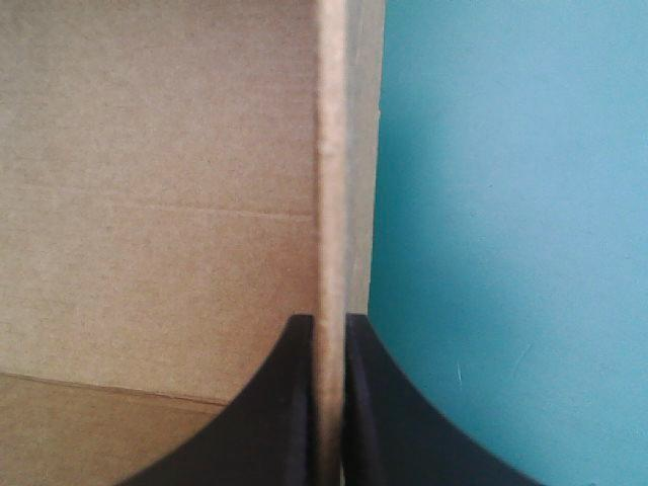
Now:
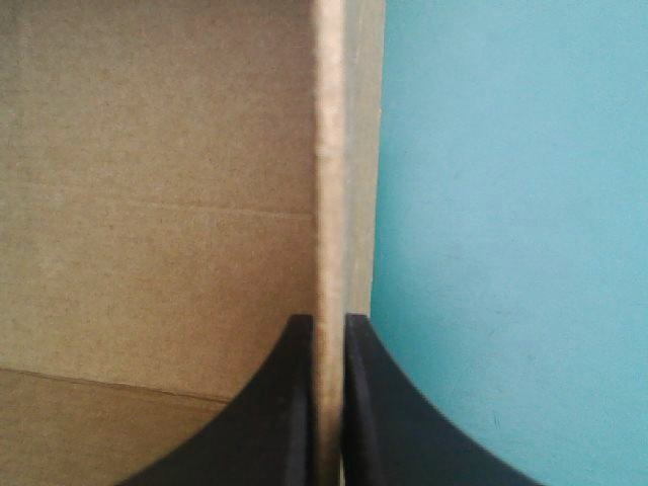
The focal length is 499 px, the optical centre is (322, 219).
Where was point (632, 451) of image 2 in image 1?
[601, 413]
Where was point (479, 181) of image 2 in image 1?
[453, 122]
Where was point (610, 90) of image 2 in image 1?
[606, 18]
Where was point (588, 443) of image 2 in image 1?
[553, 402]
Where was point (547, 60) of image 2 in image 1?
out of view
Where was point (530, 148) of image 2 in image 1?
[511, 85]
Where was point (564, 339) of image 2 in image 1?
[534, 292]
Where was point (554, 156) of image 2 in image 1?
[537, 94]
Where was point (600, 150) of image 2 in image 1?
[590, 86]
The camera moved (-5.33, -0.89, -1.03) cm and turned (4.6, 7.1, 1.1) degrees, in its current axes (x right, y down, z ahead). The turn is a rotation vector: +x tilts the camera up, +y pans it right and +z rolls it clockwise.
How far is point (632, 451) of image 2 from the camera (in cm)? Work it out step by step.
Same point in image 1: (601, 413)
Lens distortion: small
Without the rotation = (601, 413) rotated by (-4.6, -7.1, -1.1) degrees = (536, 443)
Shift in x = 536 - 632 = -96 px
Pixels from centre = 536 - 322 = 214 px
Depth = (focal length * move right - pixels from centre * move ahead) / shift = (499 * (-5.33) - 214 * (-1.03)) / (-96) = (-2659.67 - (-220.42)) / (-96) = -2439.25 / (-96) = 25.4 cm
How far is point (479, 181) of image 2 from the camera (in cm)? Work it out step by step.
Same point in image 1: (453, 122)
Lens distortion: small
Without the rotation = (453, 122) rotated by (-4.6, -7.1, -1.1) degrees = (386, 163)
Shift in x = 386 - 479 = -93 px
Pixels from centre = 386 - 322 = 64 px
Depth = (focal length * move right - pixels from centre * move ahead) / shift = (499 * (-5.33) - 64 * (-1.03)) / (-93) = (-2659.67 - (-65.92)) / (-93) = -2593.75 / (-93) = 27.9 cm
